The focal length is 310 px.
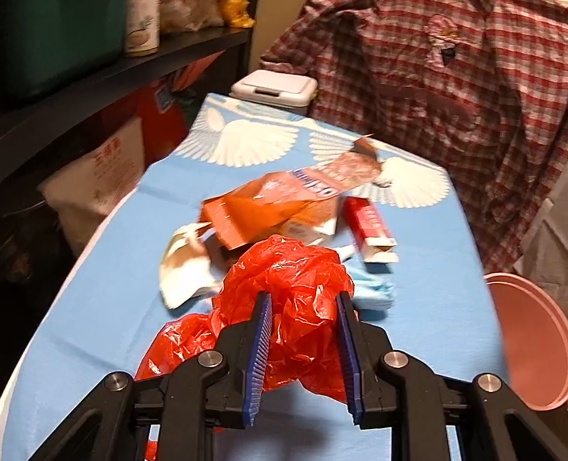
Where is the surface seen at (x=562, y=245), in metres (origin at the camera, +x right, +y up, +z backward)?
(0.540, -0.034, -0.429)

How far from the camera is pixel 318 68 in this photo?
80.0cm

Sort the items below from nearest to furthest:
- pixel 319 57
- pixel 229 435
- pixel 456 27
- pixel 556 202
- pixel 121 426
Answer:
pixel 121 426
pixel 229 435
pixel 556 202
pixel 456 27
pixel 319 57

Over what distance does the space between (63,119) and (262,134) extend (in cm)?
33.7

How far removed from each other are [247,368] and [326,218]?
0.885 feet

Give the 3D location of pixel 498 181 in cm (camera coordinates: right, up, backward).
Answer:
(49.7, 11.1, -59.6)

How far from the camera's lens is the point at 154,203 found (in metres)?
0.36

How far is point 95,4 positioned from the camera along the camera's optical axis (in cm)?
25.7

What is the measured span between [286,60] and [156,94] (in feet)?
1.39

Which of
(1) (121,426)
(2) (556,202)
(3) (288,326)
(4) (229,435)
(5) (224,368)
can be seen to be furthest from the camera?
(2) (556,202)

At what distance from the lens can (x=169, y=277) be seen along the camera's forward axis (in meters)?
0.28

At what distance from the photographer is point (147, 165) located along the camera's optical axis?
1.942 ft

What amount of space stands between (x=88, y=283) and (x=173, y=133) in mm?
476

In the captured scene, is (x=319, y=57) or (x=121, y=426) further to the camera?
(x=319, y=57)

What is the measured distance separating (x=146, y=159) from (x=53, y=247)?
0.26 meters

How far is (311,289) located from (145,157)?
0.57 m

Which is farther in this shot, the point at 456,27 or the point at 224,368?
the point at 456,27

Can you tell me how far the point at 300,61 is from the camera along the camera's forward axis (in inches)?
31.70

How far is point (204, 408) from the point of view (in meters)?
0.06

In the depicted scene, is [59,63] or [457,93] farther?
[457,93]

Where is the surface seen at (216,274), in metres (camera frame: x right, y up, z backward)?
(-0.067, -0.044, -0.308)

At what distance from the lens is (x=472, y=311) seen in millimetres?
303

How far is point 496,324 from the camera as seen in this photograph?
0.29 meters
